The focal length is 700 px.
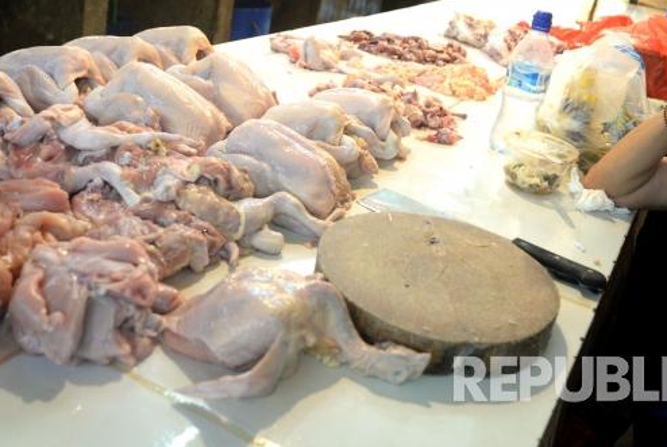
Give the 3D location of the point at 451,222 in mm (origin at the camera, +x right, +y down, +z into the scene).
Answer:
(358, -5, 2105)

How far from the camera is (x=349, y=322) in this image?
5.35 ft

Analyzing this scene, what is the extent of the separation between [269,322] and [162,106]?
3.83 ft

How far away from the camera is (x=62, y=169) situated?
2087 millimetres

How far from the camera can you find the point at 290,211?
2.08 m

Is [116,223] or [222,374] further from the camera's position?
[116,223]

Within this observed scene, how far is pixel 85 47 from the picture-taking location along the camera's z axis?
280 centimetres

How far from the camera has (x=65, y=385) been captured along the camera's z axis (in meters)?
1.44

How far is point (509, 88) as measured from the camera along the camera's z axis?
3152 mm

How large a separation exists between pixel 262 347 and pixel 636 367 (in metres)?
1.82

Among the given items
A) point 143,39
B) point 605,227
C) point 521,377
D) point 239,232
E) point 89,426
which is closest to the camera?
point 89,426

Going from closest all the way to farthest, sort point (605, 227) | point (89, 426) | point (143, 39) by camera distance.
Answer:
point (89, 426) < point (605, 227) < point (143, 39)

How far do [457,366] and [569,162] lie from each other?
1.42m

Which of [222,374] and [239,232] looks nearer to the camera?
[222,374]

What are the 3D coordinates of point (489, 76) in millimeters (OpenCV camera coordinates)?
(942, -889, 4159)

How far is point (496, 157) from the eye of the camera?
9.63 feet

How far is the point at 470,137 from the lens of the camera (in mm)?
3123

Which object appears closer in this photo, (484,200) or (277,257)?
(277,257)

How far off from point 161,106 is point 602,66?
1799mm

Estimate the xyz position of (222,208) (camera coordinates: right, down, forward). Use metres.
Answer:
(-0.30, -0.04, 1.94)

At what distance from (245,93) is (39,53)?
2.41ft

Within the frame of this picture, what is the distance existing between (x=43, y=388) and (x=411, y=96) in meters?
2.33

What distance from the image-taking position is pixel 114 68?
2734 millimetres
